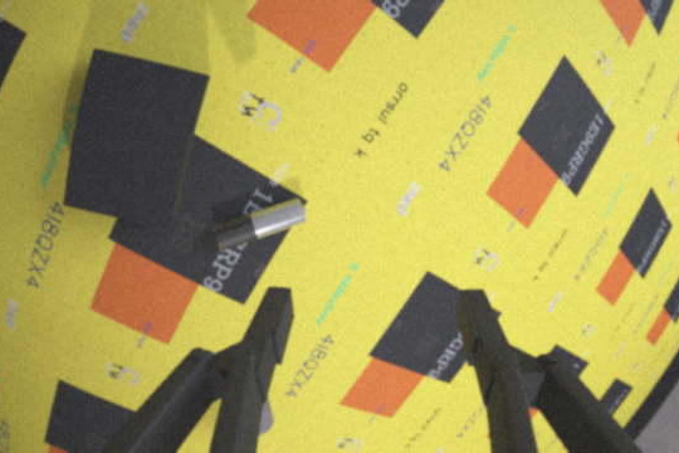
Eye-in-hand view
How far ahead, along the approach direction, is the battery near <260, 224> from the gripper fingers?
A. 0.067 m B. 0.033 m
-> A. 0.067 m
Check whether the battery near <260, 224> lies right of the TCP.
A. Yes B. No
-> B. No
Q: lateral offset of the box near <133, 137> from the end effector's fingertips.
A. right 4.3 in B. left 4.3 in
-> B. left 4.3 in
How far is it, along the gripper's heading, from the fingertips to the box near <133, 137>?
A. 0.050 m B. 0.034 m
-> B. 0.034 m
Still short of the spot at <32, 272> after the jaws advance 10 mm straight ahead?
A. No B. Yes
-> B. Yes
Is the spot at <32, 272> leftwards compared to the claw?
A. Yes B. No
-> A. Yes
